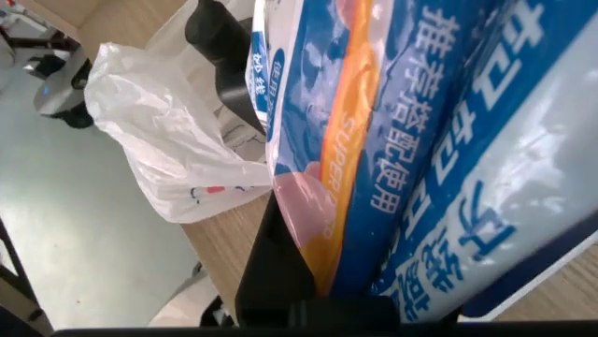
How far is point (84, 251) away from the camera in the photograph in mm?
1309

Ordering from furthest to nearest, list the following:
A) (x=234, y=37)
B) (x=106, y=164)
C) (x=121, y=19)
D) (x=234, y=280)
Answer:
(x=106, y=164) → (x=121, y=19) → (x=234, y=280) → (x=234, y=37)

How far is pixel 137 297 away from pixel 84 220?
49.0 cm

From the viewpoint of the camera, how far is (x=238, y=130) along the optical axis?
23.2 cm

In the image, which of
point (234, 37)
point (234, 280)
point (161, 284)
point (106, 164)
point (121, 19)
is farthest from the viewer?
point (106, 164)

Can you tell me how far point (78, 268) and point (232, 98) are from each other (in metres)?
1.480

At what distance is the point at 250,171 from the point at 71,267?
59.09 inches

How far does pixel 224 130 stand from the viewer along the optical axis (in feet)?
0.741

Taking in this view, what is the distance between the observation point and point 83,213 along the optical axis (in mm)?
1387

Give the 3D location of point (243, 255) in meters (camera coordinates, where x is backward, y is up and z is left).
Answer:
(-0.258, -0.074, 0.047)

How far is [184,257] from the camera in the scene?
1.129m

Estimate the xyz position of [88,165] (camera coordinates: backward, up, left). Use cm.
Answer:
(-148.7, 0.9, 102.8)

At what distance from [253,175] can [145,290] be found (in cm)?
117.0

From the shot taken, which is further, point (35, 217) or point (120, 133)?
point (35, 217)

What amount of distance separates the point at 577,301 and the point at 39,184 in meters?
2.037

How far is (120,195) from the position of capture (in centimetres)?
134.8

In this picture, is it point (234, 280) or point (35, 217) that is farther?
point (35, 217)

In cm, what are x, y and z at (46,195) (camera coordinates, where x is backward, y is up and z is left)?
(-151.6, -14.1, 126.0)

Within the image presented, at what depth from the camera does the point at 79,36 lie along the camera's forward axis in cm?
46.5

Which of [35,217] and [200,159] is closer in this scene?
[200,159]

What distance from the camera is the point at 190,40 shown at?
184 mm

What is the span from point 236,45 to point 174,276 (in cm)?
112.6

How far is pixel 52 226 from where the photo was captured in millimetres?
1424
